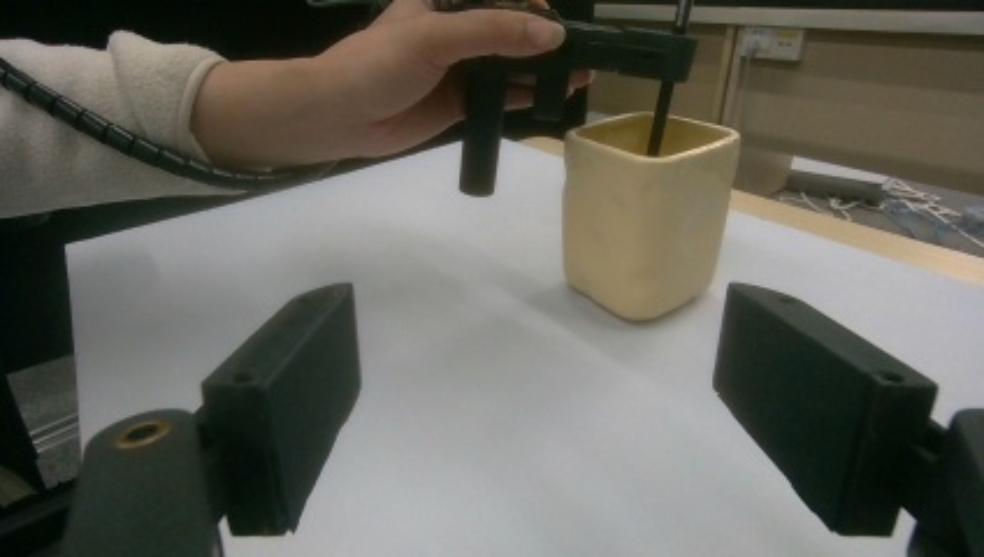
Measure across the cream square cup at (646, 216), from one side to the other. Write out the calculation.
Real size ≈ 9.7 cm
Edges: (565, 214), (725, 219)
Size in the image = √((725 − 565)² + (219 − 214)²) = 160 px
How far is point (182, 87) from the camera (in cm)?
27.8
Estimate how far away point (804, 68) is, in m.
1.373
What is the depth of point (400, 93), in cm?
26.1
